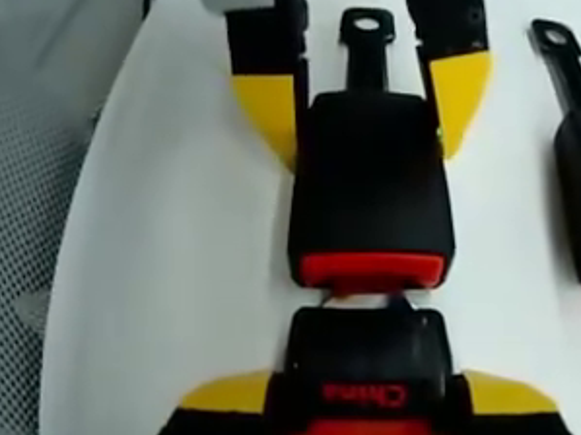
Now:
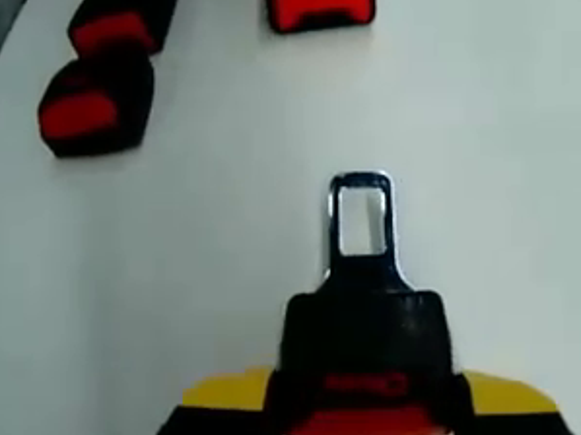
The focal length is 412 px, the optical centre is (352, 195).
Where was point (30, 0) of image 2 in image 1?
[126, 74]
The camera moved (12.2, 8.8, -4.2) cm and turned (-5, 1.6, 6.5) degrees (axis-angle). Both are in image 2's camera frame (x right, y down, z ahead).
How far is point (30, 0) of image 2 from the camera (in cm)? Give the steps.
Match in image 1: (126, 74)
Lens distortion: too large to triangulate
Estimated depth ≈ 22.6 cm
